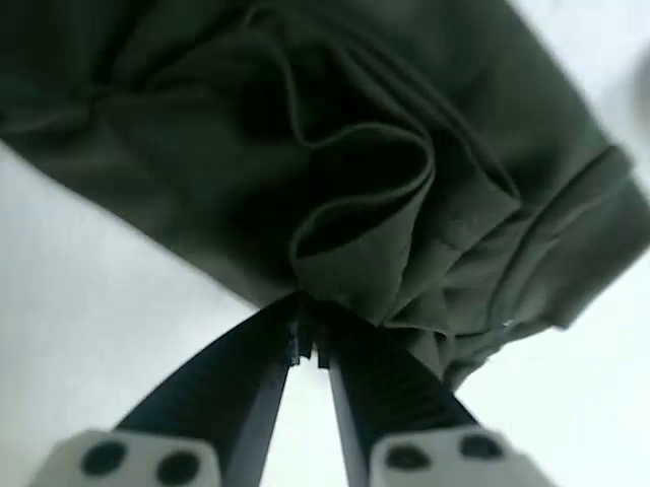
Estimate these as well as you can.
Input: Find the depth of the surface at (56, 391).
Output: The surface at (56, 391) sits about 165 millimetres away.
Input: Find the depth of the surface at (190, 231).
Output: The surface at (190, 231) sits about 142 millimetres away.
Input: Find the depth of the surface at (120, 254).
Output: The surface at (120, 254) sits about 154 millimetres away.
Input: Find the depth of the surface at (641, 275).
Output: The surface at (641, 275) sits about 172 millimetres away.
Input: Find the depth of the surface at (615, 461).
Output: The surface at (615, 461) sits about 194 millimetres away.
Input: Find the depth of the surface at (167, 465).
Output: The surface at (167, 465) sits about 72 millimetres away.
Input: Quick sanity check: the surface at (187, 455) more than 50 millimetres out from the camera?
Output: yes
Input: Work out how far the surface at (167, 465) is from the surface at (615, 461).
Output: They're about 202 millimetres apart.
